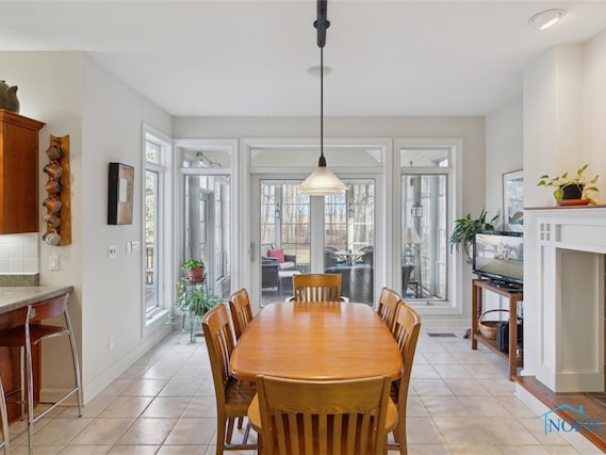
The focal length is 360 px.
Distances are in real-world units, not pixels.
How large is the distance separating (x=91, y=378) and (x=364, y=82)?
11.2 feet

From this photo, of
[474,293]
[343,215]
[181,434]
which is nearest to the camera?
[181,434]

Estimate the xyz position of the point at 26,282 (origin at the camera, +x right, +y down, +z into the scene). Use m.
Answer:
(-2.08, 0.42, 2.81)

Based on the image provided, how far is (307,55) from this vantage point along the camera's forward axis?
9.27ft

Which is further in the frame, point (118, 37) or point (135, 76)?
point (135, 76)

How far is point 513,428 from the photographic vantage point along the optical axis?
237cm

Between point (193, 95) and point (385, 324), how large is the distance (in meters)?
2.96

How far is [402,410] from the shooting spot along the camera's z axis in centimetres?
178

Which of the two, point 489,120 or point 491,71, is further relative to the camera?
point 489,120

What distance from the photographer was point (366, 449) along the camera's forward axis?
52.2 inches

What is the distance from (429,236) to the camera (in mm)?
4652

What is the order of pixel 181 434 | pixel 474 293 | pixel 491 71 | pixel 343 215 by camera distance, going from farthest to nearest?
pixel 343 215
pixel 474 293
pixel 491 71
pixel 181 434

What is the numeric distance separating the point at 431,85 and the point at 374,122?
110 centimetres

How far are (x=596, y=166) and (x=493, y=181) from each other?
1724mm

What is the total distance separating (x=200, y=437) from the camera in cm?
237

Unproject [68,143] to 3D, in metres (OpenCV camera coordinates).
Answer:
(-1.77, -0.64, 2.81)

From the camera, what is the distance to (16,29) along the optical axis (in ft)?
8.28

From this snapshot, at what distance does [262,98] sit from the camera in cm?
383

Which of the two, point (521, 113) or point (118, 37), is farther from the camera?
point (521, 113)

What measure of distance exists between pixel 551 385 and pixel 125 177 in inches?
151

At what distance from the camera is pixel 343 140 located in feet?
14.5

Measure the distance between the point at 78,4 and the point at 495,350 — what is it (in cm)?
415

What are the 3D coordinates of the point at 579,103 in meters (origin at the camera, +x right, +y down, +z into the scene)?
(2.03, -0.90, 2.57)
